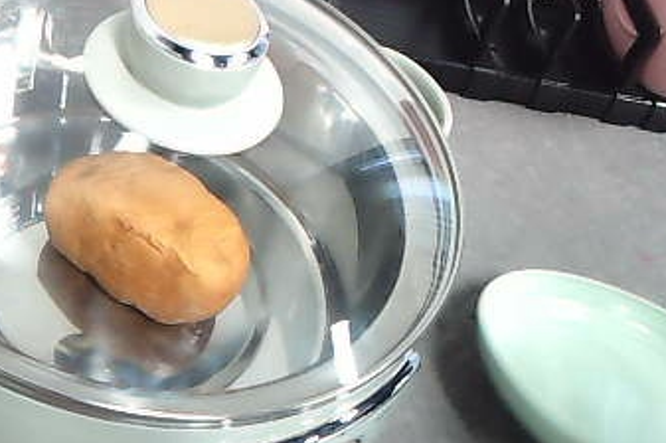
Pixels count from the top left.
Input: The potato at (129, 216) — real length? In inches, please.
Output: 3.6 inches
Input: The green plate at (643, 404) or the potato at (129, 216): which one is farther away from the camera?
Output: the green plate
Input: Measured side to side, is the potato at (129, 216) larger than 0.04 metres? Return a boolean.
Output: true
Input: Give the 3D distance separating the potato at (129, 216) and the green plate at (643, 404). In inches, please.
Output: 13.3 inches
